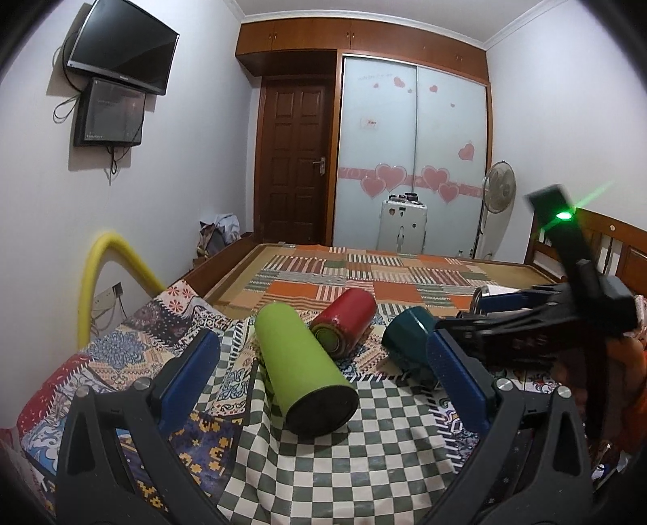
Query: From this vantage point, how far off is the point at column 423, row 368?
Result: About 22.4 centimetres from the camera.
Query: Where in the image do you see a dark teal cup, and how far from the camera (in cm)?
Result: column 404, row 343, 24.8 centimetres
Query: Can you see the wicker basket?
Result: No
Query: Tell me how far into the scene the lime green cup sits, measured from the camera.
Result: It's roughly 19.0 centimetres from the lens.
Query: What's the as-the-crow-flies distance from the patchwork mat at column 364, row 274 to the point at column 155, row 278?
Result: It's about 112.8 centimetres.
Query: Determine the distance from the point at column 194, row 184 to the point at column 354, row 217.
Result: It's about 136.1 centimetres.
